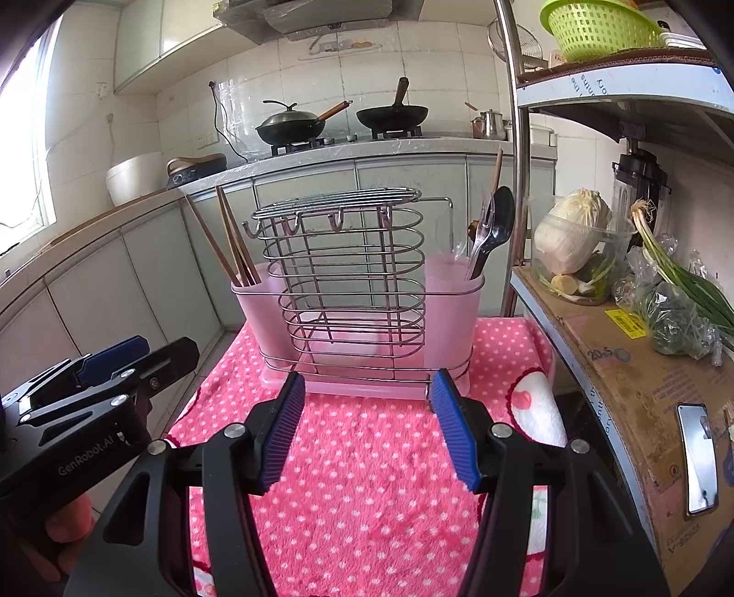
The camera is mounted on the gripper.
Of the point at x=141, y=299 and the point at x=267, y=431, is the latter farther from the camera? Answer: No
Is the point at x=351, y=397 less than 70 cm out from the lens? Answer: Yes
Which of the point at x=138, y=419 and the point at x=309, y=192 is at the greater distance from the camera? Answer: point at x=309, y=192
